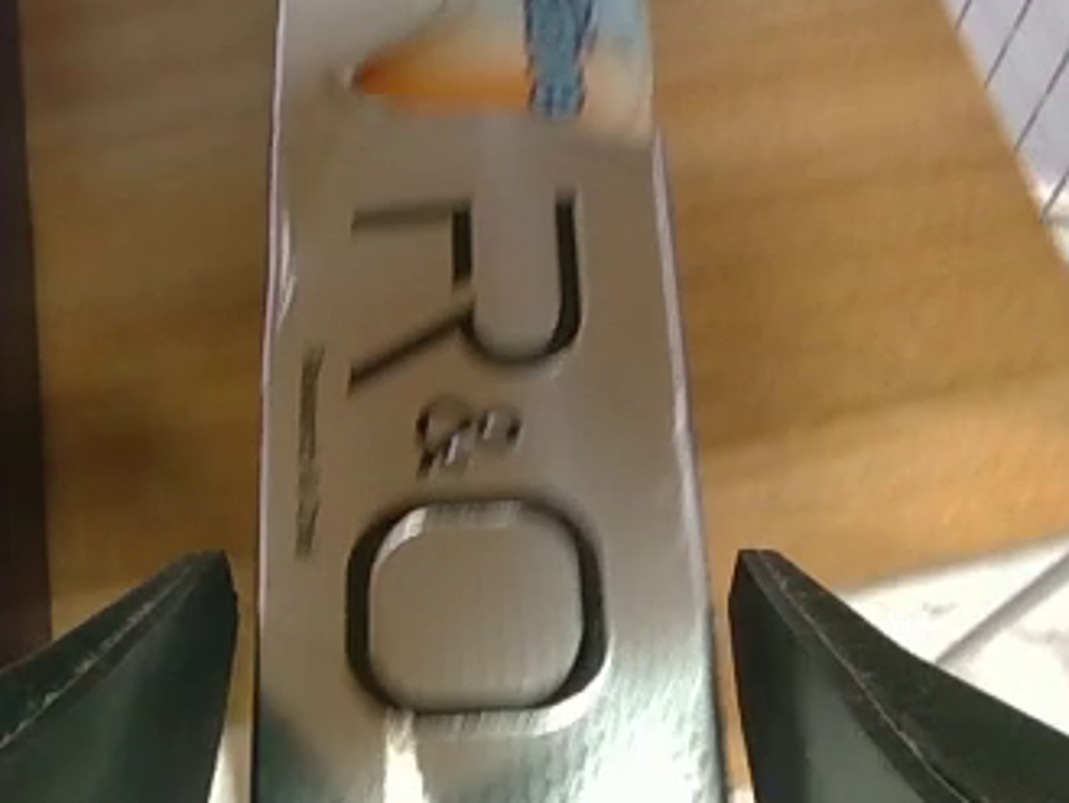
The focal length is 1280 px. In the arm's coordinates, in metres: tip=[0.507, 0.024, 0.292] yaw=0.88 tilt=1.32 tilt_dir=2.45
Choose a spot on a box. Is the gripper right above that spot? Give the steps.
Box: at (489, 716)
Where the gripper would land: (477, 582)
Gap right in the picture ~ 0.002 m
Gap up in the picture ~ -0.020 m
Picture right, in the arm's axes = (cos(yaw), sin(yaw)) = (cos(0.88), sin(0.88)) = (0.637, 0.771)
Picture up, in the arm's axes = (-sin(yaw), cos(yaw)) = (-0.771, 0.637)
Move = gap right * picture right + gap up * picture up = 0.002 * (0.637, 0.771) + (-0.020) * (-0.771, 0.637) = (0.017, -0.011) m
Goal = tip + move = (0.507, 0.024) + (0.017, -0.011) = (0.524, 0.013) m
Distance to move = sqrt(0.017**2 + (-0.011)**2) = 0.02025 m
Lined up (within 0.02 m)? 0.02025 >= 0.02, so no
